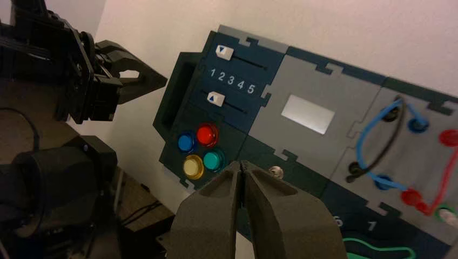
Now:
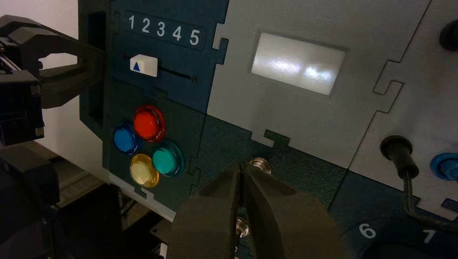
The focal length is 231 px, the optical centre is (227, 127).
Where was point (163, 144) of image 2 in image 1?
[213, 150]
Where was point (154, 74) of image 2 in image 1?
[220, 105]
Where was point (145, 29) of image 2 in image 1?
[220, 78]
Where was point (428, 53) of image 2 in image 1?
[374, 120]
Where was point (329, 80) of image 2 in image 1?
[324, 126]
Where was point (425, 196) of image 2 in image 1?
[370, 199]
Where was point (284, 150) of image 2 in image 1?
[293, 163]
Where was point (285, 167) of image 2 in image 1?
[292, 174]
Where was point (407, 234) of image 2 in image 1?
[360, 225]
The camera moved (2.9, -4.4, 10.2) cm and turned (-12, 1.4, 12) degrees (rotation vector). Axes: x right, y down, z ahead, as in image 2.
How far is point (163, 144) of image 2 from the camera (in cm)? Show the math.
In image 1: (213, 150)
Lens distortion: small
With the camera's turn undone = (213, 150) rotated by (12, -1.4, -12) degrees = (207, 105)
Shift in x = 207 - 163 = 44 px
Pixels from centre = 207 - 227 = -20 px
Depth = (focal length * move right - pixels from centre * move ahead) / shift = (231 * 2.9 - (-20) * 10.2) / 44 = (669.9 - (-204)) / 44 = 873.9 / 44 = 19.9 cm
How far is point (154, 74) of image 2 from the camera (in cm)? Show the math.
In image 1: (220, 105)
Lens distortion: small
With the camera's turn undone = (220, 105) rotated by (12, -1.4, -12) degrees = (204, 57)
Shift in x = 204 - 154 = 50 px
Pixels from centre = 204 - 227 = -23 px
Depth = (focal length * move right - pixels from centre * move ahead) / shift = (231 * 2.9 - (-23) * 10.2) / 50 = (669.9 - (-234.6)) / 50 = 904.5 / 50 = 18.1 cm
